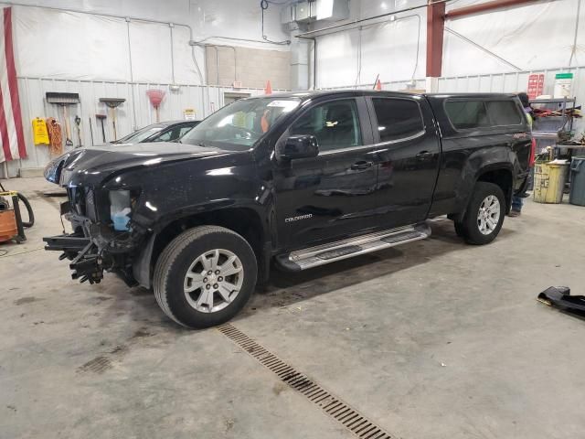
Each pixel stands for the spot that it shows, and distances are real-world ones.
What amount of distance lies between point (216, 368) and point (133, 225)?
107 cm

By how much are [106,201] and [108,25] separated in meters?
11.4

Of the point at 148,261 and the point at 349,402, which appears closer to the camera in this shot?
the point at 349,402

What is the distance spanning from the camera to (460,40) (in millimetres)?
11484

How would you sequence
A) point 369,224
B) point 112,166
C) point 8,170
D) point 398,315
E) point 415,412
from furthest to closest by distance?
point 8,170, point 369,224, point 398,315, point 112,166, point 415,412

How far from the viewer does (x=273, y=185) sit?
347 cm

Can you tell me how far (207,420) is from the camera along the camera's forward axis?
2367 mm

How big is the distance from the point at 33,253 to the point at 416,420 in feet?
15.7

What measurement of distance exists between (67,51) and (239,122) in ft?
32.9

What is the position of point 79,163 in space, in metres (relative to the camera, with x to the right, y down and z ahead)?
(-1.60, -0.42, 3.37)

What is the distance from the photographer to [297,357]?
2986 millimetres

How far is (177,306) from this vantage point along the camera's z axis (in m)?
3.18

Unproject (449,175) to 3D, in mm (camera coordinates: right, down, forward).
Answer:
(1659, -469, 4742)

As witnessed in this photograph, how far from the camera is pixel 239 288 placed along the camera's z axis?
3445 mm

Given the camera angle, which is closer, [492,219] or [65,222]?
[492,219]

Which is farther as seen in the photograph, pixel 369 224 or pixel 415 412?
pixel 369 224

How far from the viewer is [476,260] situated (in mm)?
4914

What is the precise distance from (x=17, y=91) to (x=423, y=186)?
1079 centimetres

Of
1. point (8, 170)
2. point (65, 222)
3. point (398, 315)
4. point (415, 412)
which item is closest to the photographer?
point (415, 412)

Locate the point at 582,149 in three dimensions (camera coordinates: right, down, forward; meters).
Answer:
(5.53, -1.33, 8.54)

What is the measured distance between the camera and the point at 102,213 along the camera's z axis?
2982 mm

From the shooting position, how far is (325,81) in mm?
15742

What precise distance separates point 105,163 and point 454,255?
378cm
